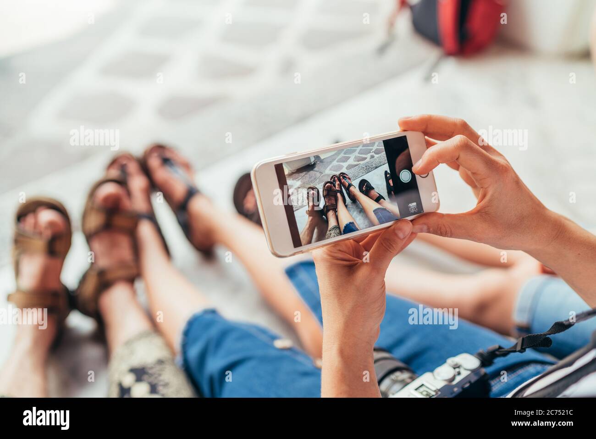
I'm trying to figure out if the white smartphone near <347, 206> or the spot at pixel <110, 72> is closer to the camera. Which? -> Should be the white smartphone near <347, 206>.
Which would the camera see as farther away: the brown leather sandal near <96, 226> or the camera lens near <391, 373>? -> The farther one is the brown leather sandal.
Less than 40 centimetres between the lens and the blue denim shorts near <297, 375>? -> No
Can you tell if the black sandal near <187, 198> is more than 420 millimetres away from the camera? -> Yes
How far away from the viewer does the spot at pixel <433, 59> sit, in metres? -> I'd say 1.133 metres.
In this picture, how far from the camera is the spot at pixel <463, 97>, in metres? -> Roughly 1.044 metres.
